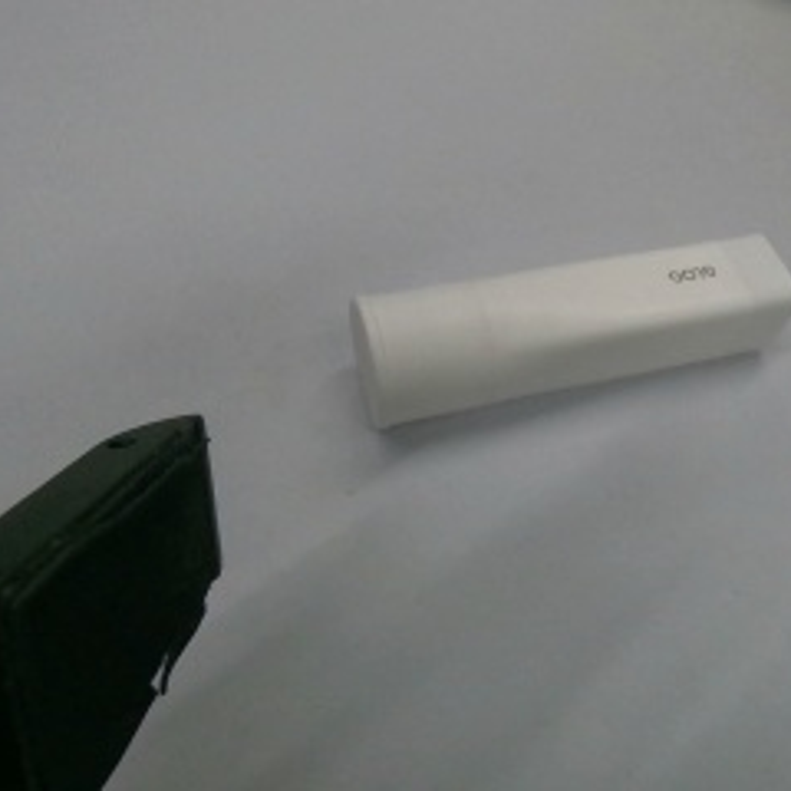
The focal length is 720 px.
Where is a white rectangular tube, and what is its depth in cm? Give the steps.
Location: (575, 327)
Edge pixels: (565, 266), (589, 383)
Span in pixels = √((589 − 565)² + (383 − 266)²) = 119 px
Real span ≈ 2.3 cm
Depth = focal length × real span ÷ span in pixels = 720 × 2.3 ÷ 119 = 13.9 cm
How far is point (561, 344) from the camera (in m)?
0.136
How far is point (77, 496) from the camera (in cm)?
7.0
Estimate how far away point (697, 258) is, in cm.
14.7
